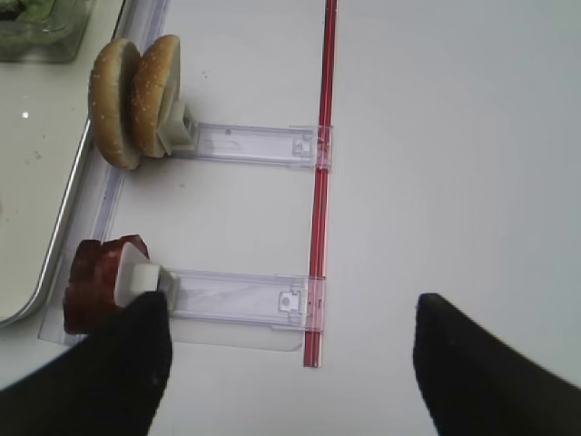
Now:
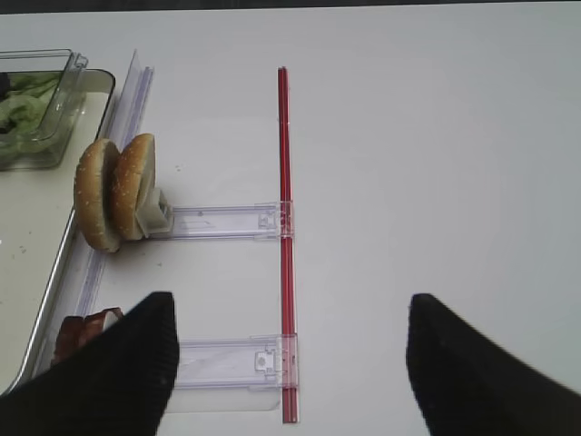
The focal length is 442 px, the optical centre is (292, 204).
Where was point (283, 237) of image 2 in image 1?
[319, 168]
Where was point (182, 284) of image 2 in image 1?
[206, 209]
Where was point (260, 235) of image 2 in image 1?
[293, 164]
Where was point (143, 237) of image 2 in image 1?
[165, 154]
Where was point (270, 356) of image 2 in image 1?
[296, 297]
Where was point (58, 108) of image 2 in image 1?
out of view
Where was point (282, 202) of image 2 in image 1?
[321, 126]
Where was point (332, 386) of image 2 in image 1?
[358, 335]
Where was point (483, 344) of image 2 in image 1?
on the gripper
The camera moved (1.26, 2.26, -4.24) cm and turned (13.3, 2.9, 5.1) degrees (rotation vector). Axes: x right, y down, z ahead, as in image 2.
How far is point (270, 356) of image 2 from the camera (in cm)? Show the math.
Same point in image 1: (296, 297)
Lens distortion: small
Corrected for the turn = (296, 297) rotated by (-13.3, -2.9, -5.1) degrees = (287, 412)
Parallax in y = 412 - 356 = 56 px
Pixels from centre = 412 - 204 = 208 px
Depth = (focal length * move down - pixels from centre * move ahead) / parallax = (442 * 2.26 - 208 * (-4.24)) / 56 = (998.92 - (-881.92)) / 56 = 1880.84 / 56 = 33.6 cm
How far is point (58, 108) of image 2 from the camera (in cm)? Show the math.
Same point in image 1: out of view, so can't triangulate
Depth: about 43.9 cm
